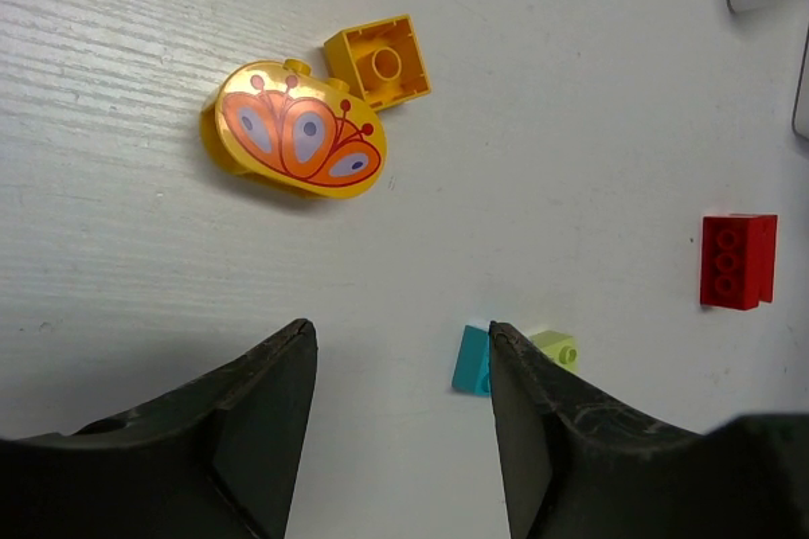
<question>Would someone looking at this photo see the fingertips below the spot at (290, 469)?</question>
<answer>no</answer>
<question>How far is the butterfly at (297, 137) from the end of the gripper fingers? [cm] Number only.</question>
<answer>8.1</answer>
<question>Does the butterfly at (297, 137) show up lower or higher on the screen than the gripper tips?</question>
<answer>higher</answer>
